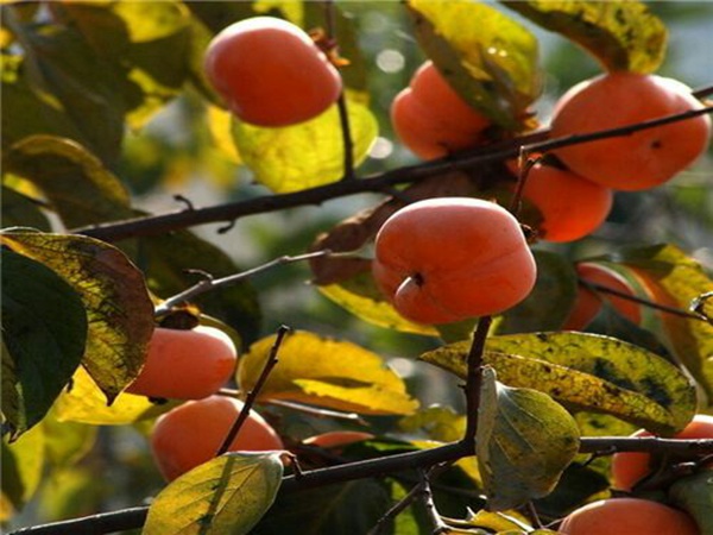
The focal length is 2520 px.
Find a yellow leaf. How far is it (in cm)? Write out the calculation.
Position in the image: (326, 375)
Edges: (243, 358), (416, 403)
Size in pixels = sqrt((416 - 243)^2 + (403 - 358)^2) = 179 px
Real size: about 8.7 cm
Distance from the camera = focal length * real size / size in pixels = 2520 * 8.7 / 179 = 122.5 cm
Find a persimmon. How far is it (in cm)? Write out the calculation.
Position in the image: (453, 259)
Edges: (373, 260), (534, 260)
Size in pixels = 534 - 373 = 161 px
Real size: about 6.2 cm
Distance from the camera = focal length * real size / size in pixels = 2520 * 6.2 / 161 = 97.0 cm
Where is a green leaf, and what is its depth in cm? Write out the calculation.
Position in the image: (587, 375)
Edges: (421, 356), (694, 401)
Size in pixels = sqrt((694 - 421)^2 + (401 - 356)^2) = 277 px
Real size: about 11.5 cm
Distance from the camera = focal length * real size / size in pixels = 2520 * 11.5 / 277 = 104.6 cm
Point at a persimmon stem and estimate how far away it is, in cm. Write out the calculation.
Position in the image: (232, 279)
Edges: (153, 313), (327, 249)
Size in pixels = sqrt((327 - 153)^2 + (313 - 249)^2) = 185 px
Real size: about 8.2 cm
Distance from the camera = focal length * real size / size in pixels = 2520 * 8.2 / 185 = 111.7 cm
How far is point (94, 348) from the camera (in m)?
1.03
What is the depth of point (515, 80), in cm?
130.8
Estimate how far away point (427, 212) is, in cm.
97.2
